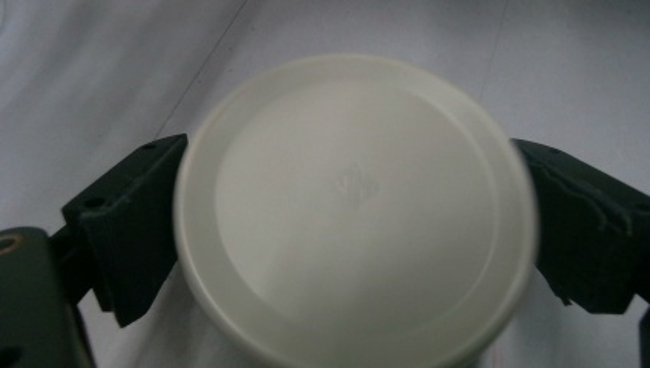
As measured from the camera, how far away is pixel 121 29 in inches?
5.80

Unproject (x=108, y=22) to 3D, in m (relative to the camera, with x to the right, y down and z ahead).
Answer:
(-0.097, -0.073, 0.148)

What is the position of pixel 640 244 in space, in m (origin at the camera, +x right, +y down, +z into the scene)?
(0.058, 0.011, 0.060)

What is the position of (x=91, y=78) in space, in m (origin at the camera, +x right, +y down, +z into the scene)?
(-0.098, -0.044, 0.139)

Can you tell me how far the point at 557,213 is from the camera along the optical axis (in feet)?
0.240

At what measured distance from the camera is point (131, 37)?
0.146 m

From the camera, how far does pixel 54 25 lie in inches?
5.71

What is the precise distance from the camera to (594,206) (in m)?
0.066

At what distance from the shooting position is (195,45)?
14.4 centimetres

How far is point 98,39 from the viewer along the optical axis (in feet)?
0.477

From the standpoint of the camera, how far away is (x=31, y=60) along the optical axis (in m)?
0.140

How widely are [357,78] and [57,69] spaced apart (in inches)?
5.32

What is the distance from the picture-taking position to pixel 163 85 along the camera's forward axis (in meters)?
0.137
